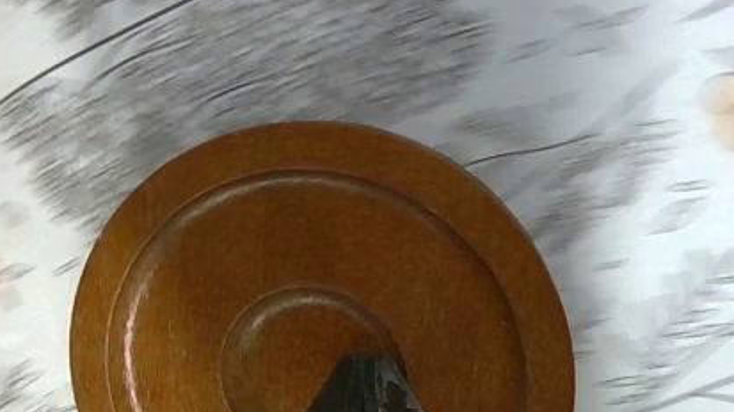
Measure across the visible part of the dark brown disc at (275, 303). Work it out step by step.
Real size ≈ 9.8 cm
Opposite edges: (75, 303), (558, 303)
Apparent size = 558 - 75 = 483 px
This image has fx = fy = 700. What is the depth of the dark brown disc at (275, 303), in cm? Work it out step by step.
Depth = focal length × real size / apparent size = 700 × 9.8 / 483 = 14.2 cm
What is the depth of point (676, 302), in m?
0.143
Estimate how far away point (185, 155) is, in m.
0.139
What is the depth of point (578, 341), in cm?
14.8
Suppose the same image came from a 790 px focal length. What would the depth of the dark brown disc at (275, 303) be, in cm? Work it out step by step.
Depth = focal length × real size / apparent size = 790 × 9.8 / 483 = 16.0 cm
